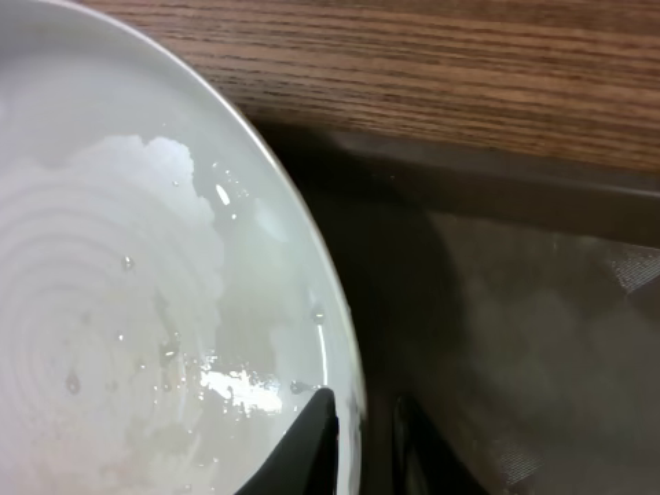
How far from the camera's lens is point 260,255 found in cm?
11.1

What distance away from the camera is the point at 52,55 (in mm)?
121

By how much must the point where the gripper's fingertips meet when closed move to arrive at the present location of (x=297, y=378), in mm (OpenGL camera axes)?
(-15, 2, -16)

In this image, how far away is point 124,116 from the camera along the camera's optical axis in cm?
12.1

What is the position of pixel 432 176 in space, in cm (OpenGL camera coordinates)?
(2.5, 1.7, -10.8)

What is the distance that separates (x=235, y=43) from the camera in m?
0.132

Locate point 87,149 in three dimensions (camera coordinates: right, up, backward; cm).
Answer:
(-6.6, 2.7, -12.7)

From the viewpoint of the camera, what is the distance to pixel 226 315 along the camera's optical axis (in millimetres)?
117

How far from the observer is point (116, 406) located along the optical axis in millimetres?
127

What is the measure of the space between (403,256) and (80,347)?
95 millimetres

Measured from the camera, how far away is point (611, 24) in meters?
0.101

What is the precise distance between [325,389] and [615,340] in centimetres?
6.9

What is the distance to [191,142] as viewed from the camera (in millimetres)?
114

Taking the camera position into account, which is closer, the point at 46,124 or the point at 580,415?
the point at 580,415

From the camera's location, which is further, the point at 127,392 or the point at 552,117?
the point at 127,392

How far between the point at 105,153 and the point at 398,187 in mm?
80

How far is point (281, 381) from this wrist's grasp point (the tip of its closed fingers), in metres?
0.026

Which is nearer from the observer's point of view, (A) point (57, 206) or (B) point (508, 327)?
(B) point (508, 327)

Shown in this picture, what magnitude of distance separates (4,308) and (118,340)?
0.131 ft

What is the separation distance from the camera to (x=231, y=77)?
0.132m

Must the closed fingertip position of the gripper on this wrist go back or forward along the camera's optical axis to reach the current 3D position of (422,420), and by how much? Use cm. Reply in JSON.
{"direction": "back", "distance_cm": 1.9}

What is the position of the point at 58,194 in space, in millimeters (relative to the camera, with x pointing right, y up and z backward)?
(-76, 15, -132)

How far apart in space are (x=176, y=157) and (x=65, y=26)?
0.133 ft

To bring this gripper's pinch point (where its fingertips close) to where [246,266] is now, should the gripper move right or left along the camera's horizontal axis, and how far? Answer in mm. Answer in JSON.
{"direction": "left", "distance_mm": 28}

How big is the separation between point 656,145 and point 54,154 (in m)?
0.157
